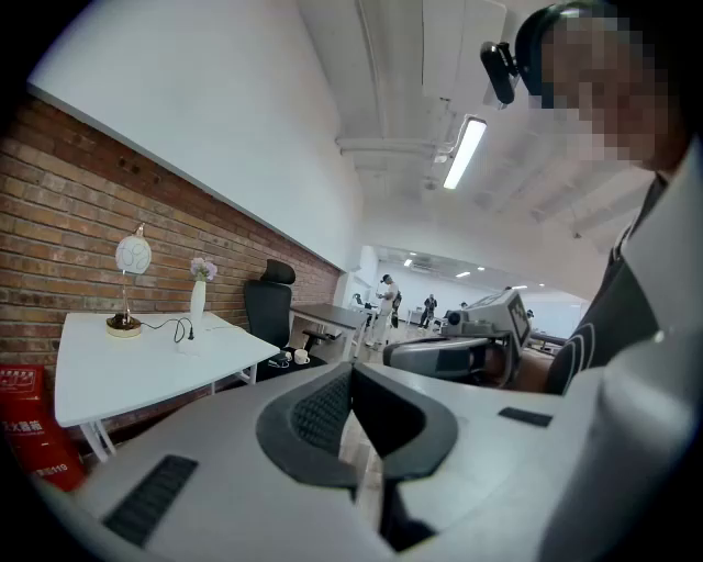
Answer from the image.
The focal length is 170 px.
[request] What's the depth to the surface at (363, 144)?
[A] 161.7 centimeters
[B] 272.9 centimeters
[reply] [A] 161.7 centimeters
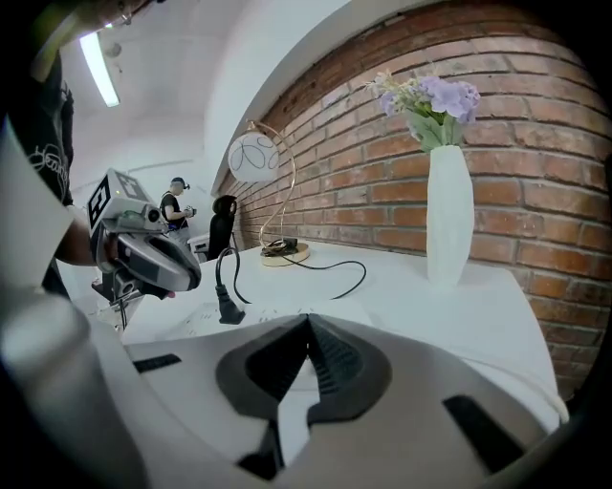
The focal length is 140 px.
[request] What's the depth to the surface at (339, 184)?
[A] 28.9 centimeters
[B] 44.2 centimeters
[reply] [B] 44.2 centimeters
